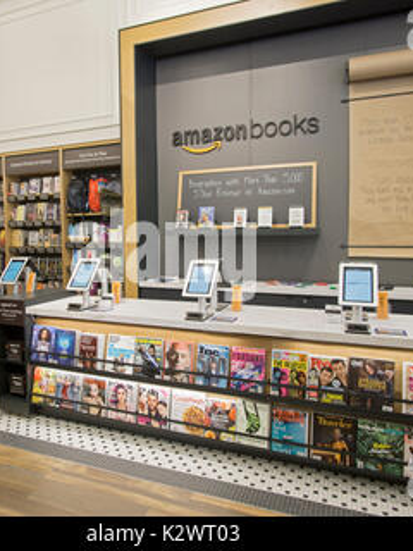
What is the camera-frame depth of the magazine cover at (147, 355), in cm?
291.4
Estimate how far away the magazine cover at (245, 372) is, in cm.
263.9
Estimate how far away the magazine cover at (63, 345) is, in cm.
322.8
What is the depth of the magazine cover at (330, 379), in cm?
244.1
